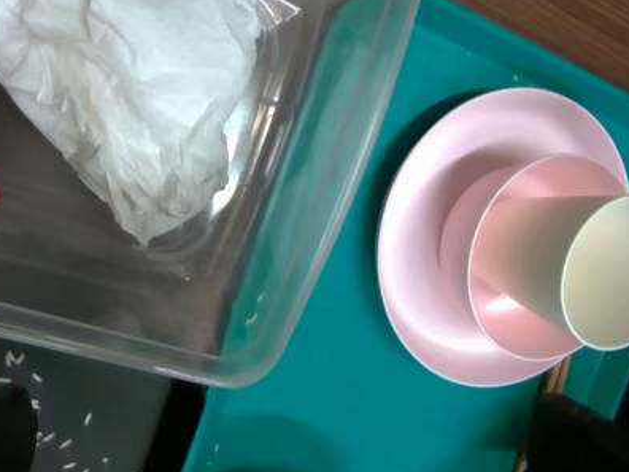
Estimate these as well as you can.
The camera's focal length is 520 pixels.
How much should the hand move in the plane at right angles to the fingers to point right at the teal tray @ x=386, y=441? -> 6.8 cm to the right, 20.2 cm down
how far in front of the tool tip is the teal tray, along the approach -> About 17.4 cm
